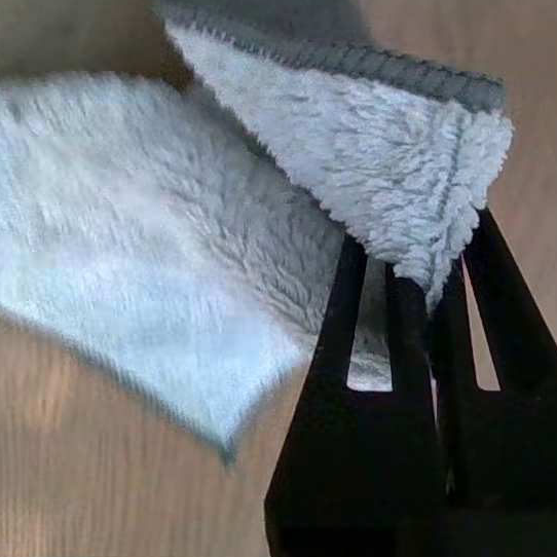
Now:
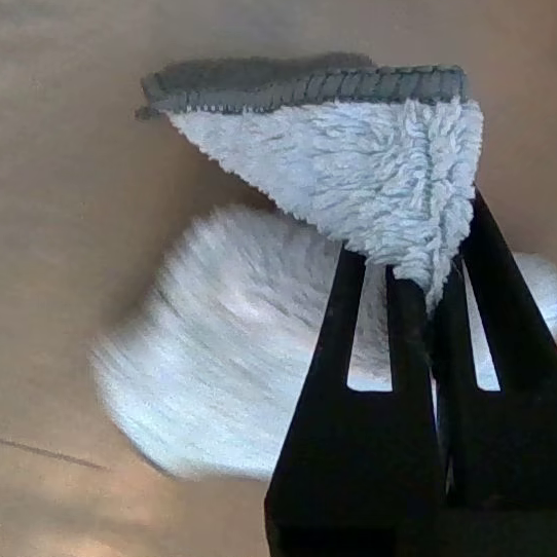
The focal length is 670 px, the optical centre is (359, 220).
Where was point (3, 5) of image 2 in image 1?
out of view
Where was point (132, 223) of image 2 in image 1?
out of view
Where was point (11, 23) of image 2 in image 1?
out of view
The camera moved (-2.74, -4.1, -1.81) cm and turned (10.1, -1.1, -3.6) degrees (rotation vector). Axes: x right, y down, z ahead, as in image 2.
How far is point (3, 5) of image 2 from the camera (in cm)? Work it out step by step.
In image 1: out of view, so can't triangulate
Estimated depth ≈ 22.8 cm
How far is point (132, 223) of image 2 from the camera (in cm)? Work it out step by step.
In image 1: out of view, so can't triangulate
Estimated depth ≈ 24.6 cm
